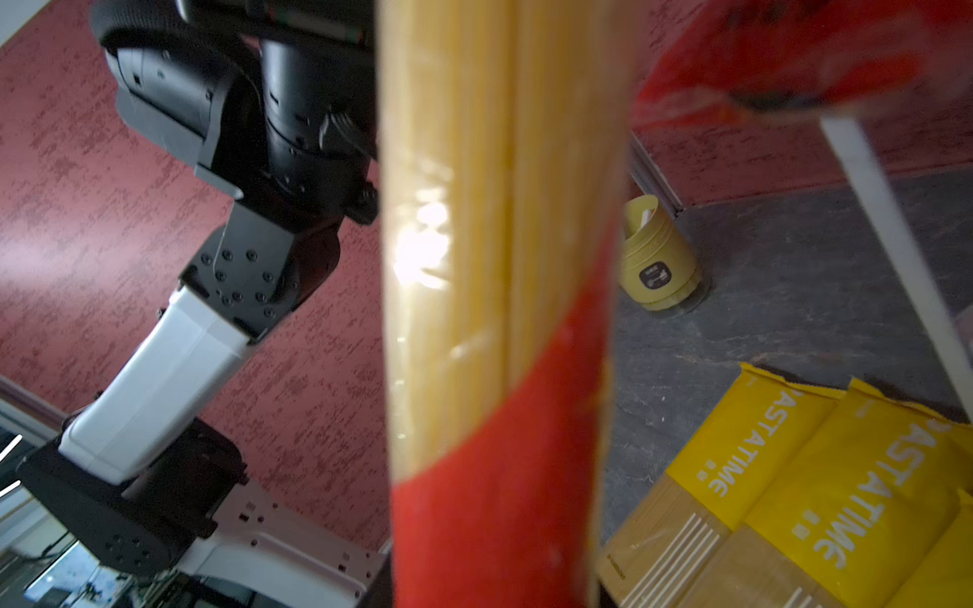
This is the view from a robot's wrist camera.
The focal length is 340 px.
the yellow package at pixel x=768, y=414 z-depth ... 329 millimeters
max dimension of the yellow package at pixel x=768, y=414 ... 139 millimeters
